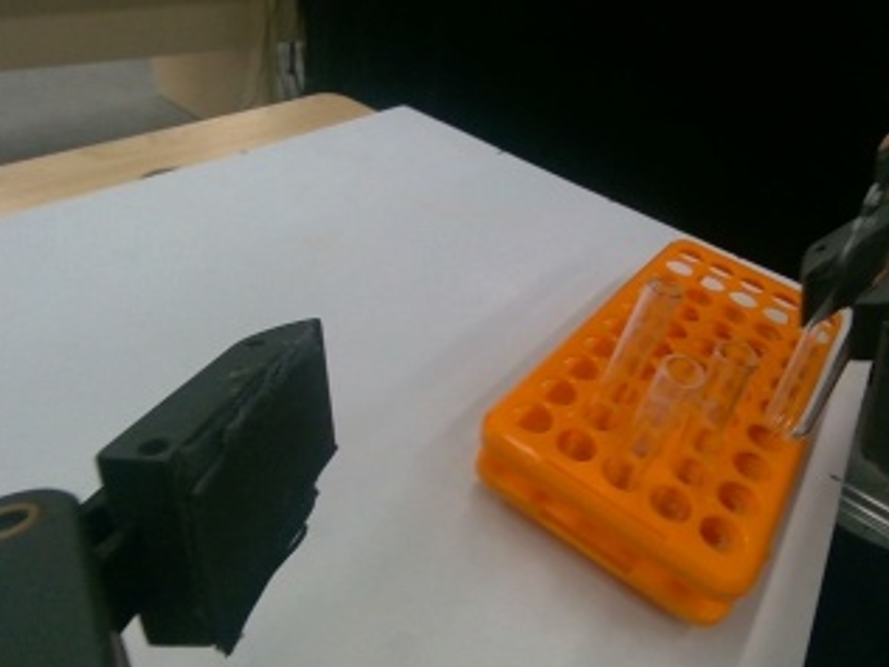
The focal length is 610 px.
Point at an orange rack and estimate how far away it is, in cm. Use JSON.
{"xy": [673, 527], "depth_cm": 23.4}
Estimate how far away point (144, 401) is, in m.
0.288
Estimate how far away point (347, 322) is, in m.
0.361
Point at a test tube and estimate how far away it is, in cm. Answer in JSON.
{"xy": [659, 296], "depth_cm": 24.3}
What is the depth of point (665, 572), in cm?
24.3
